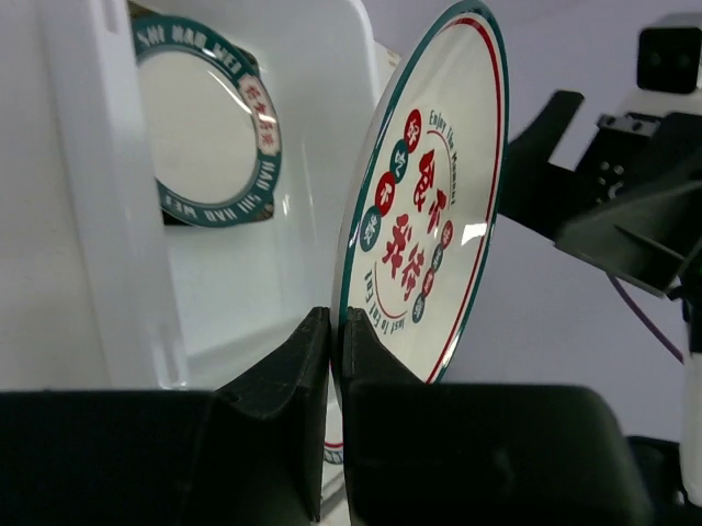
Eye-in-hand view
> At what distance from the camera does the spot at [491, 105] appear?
23.3 centimetres.
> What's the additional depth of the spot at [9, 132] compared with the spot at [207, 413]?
27.0 centimetres.
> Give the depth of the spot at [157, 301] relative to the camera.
25.1 centimetres.
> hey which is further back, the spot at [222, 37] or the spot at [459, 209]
The spot at [222, 37].
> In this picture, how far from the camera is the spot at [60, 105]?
33.1 centimetres.
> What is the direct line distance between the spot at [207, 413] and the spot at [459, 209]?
23.6 centimetres.
